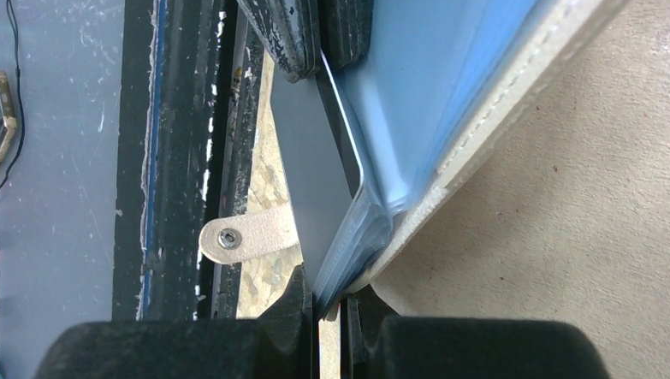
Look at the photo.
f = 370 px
Tell me if pixel (135, 95) is beyond 200 millimetres from the camera.
Answer: Yes
How far from the camera would you say pixel (324, 375) is? Give it in millimeters. Digits only.
Answer: 78
Hey, which is nearer the camera, pixel (258, 129) or pixel (388, 109)?
Answer: pixel (388, 109)
What's the camera depth reading for pixel (518, 233)? Give it in millimeters. Digits only.
Answer: 121
